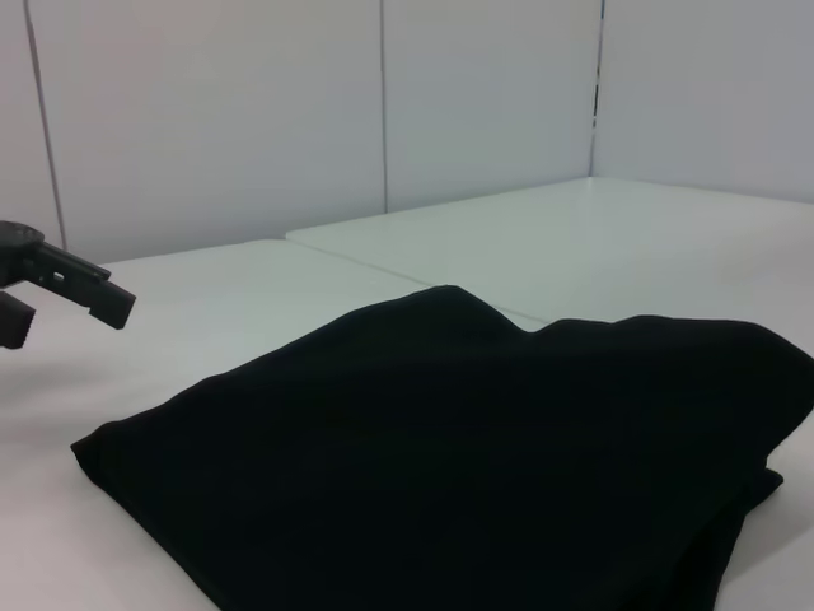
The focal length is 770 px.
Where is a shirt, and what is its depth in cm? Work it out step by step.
Position in the image: (483, 446)
Edges: (71, 448), (775, 448)
Size in pixels = 775 - 71 = 704 px
True size: about 35.3 cm
Depth = focal length * true size / size in pixels = 770 * 35.3 / 704 = 38.6 cm
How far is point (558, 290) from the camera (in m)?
0.667
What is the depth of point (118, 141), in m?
0.825
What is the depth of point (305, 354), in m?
0.498
